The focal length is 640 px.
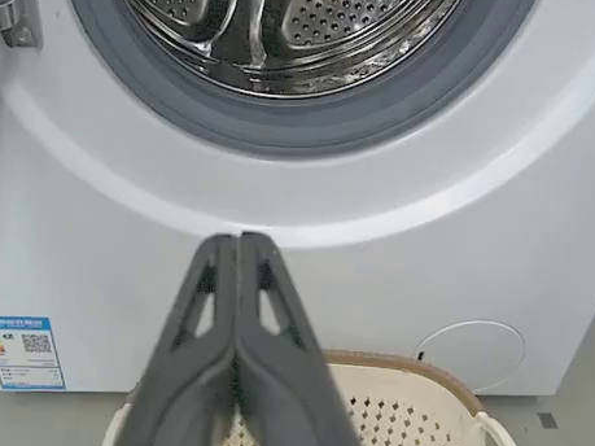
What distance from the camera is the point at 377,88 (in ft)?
1.709

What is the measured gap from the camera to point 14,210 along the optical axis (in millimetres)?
514

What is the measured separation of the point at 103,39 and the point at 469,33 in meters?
0.272

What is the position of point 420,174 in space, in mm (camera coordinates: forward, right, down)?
(536, 102, -40)

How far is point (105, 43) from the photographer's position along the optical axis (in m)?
0.456

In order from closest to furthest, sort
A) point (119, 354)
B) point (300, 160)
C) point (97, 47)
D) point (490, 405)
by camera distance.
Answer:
point (97, 47)
point (300, 160)
point (119, 354)
point (490, 405)

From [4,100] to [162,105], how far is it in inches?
4.65

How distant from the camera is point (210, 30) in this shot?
82.0 cm

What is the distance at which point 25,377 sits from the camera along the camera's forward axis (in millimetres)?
637

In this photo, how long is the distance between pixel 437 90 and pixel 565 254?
201mm

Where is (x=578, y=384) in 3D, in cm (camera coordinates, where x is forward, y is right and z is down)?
(75.8, 32.7, 18.9)

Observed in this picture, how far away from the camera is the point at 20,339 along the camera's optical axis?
1.975 ft

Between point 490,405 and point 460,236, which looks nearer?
point 460,236

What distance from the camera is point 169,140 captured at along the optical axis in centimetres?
50.8

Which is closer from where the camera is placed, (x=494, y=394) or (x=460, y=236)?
(x=460, y=236)

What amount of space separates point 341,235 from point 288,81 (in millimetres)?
141

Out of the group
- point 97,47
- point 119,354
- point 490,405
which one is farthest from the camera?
point 490,405

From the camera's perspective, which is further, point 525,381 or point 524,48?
point 525,381

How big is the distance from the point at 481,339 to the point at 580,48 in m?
0.292

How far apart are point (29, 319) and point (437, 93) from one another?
0.421 metres

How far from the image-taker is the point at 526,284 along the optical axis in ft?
1.954

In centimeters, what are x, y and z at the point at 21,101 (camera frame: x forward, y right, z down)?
(46.9, -21.2, -9.2)

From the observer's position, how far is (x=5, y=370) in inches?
24.74
